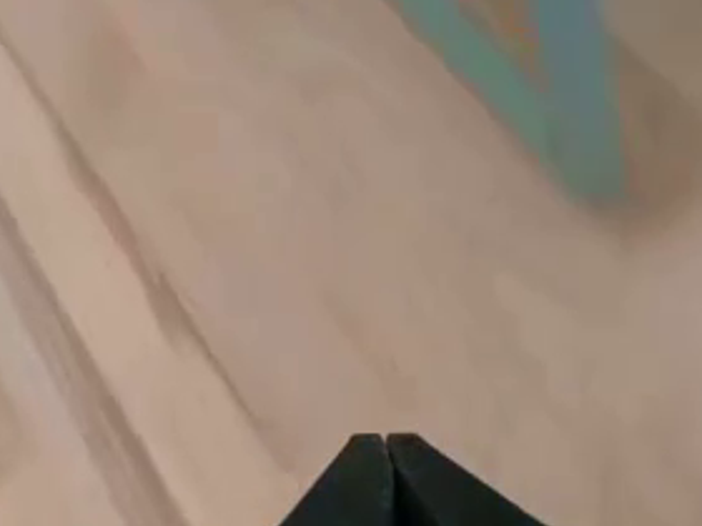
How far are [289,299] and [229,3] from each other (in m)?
0.138

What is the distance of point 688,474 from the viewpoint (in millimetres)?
252

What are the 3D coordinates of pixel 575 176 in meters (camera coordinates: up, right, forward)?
(0.029, 0.077, 0.288)

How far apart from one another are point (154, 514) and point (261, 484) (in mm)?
51

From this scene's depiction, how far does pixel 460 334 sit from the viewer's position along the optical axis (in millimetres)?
289

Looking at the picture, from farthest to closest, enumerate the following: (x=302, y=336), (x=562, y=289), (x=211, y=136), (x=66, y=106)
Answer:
(x=66, y=106), (x=211, y=136), (x=302, y=336), (x=562, y=289)

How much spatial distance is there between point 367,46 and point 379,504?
10.77 inches

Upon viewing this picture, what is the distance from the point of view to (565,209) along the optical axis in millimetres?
287

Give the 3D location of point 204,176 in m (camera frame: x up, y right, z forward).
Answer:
(0.036, -0.063, 0.344)

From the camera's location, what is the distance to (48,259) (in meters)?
0.365

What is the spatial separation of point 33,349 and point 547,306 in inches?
8.88

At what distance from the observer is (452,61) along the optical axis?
12.41 inches

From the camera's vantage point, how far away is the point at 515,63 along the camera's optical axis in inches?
12.03

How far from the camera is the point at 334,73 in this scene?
1.093ft

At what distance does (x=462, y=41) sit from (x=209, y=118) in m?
0.111

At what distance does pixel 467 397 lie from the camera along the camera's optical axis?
0.928 feet

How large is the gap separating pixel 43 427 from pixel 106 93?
154 millimetres

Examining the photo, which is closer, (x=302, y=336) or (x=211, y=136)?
(x=302, y=336)

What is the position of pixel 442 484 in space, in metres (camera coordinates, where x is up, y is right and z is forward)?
(-0.024, 0.010, 0.086)

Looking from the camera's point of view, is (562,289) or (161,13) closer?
(562,289)

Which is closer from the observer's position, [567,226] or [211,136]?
[567,226]

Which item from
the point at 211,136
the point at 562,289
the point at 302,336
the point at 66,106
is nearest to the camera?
the point at 562,289

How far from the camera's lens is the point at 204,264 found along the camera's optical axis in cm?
33.4
